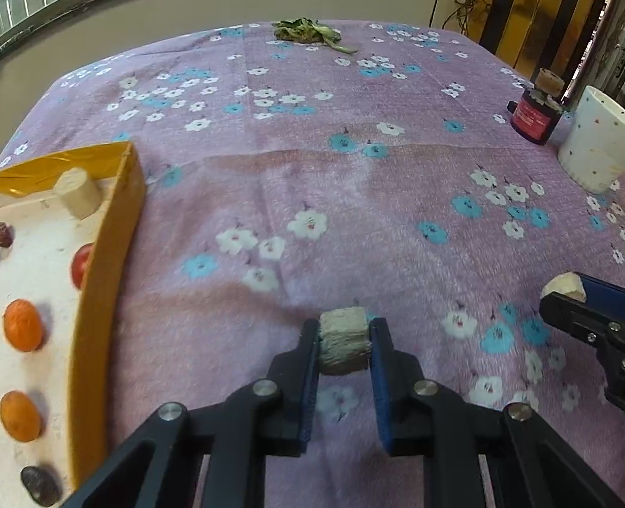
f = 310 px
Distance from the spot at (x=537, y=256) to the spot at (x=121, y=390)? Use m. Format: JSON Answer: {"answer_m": 0.301}
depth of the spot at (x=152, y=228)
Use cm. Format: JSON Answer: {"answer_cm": 20.2}
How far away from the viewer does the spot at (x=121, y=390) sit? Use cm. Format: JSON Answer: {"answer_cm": 14.0}
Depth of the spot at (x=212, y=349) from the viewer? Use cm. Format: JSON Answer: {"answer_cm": 15.9}
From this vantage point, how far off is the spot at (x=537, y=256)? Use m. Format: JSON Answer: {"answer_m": 0.198}
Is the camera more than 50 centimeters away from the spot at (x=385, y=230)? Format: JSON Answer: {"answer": false}
